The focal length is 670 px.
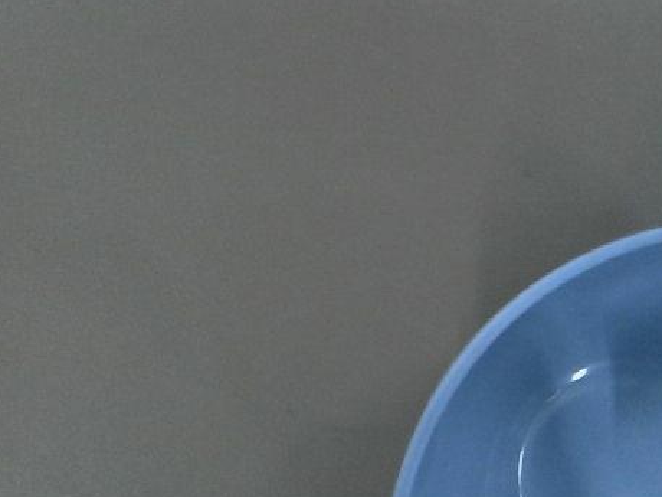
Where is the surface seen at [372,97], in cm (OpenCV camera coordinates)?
(1.3, -4.8, 21.2)

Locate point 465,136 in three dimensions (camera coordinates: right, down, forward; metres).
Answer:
(0.043, -0.036, 0.210)

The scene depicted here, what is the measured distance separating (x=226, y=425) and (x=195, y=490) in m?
0.022

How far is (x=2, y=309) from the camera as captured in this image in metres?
0.218

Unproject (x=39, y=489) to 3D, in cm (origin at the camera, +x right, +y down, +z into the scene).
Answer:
(-8.9, 7.4, 21.6)

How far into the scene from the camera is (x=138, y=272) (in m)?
0.215

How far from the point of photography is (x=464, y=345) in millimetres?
209

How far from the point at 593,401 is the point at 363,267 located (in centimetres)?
7.9

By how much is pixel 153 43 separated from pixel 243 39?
2.9 centimetres

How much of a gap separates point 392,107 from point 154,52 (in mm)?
78

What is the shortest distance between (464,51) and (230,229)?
94mm

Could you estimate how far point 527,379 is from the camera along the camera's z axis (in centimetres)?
18.9

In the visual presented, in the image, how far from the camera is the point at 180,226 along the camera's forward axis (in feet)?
0.704

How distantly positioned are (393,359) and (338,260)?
0.036 metres

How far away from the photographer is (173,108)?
215 millimetres

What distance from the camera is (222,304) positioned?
214 mm

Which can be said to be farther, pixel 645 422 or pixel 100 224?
pixel 100 224

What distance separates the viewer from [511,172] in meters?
0.209

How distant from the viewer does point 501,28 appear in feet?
0.689

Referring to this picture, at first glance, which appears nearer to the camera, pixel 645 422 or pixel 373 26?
pixel 645 422

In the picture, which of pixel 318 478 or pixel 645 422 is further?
pixel 318 478
